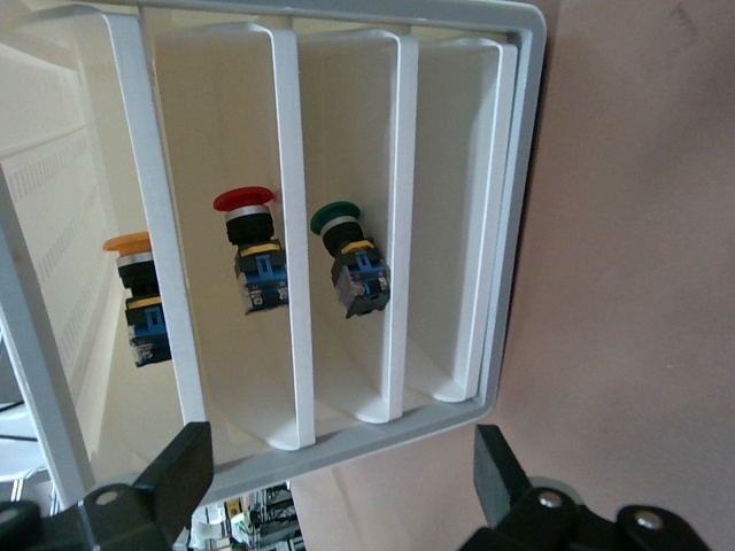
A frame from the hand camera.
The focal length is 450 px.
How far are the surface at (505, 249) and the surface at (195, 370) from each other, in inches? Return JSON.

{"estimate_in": 8.2}

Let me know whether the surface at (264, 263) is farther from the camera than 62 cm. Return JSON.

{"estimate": false}

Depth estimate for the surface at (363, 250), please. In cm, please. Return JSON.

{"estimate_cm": 30.2}

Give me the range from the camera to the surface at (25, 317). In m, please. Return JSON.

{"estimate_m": 0.199}

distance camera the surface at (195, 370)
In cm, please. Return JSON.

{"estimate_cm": 24.4}

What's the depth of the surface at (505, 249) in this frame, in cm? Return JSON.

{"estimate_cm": 29.9}

